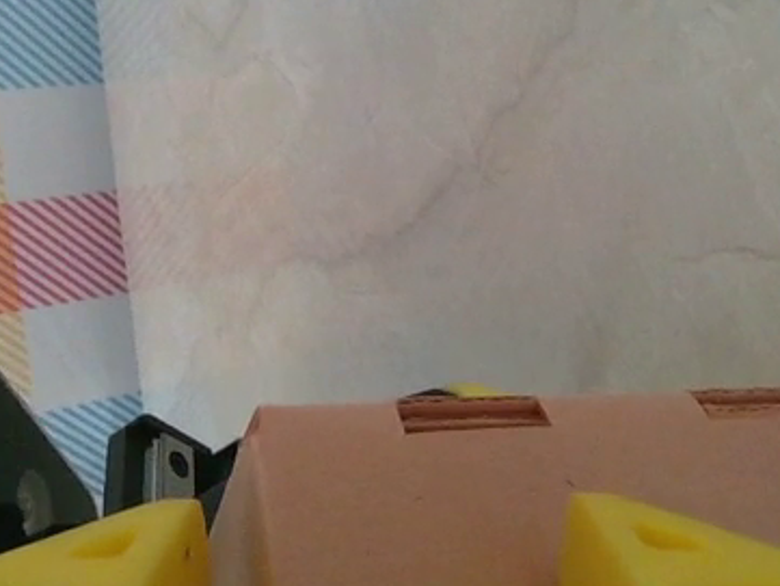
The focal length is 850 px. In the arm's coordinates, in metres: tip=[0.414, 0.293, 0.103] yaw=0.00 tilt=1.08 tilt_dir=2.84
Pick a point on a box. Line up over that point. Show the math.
Box: pixel (387, 537)
Going straight down, the gripper lands at: (383, 541)
Gap right in the picture ≈ 0.003 m
Gap up in the picture ≈ 0.002 m
Picture right, in the arm's axes = (cos(yaw), sin(yaw)) = (cos(0.00), sin(0.00)) = (1.000, 0.000)
Picture up, in the arm's axes = (-sin(yaw), cos(yaw)) = (0.000, 1.000)
Move = gap right · picture right + gap up · picture up = 0.003 · (1.000, 0.000) + 0.002 · (0.000, 1.000) = (0.003, 0.002) m
Target = tip + move = (0.414, 0.293) + (0.003, 0.002) = (0.417, 0.295) m
Length of the move = √(0.003² + 0.002²) = 0.004 m
Already lined up (within 0.02 m)? 0.004 < 0.02, so yes
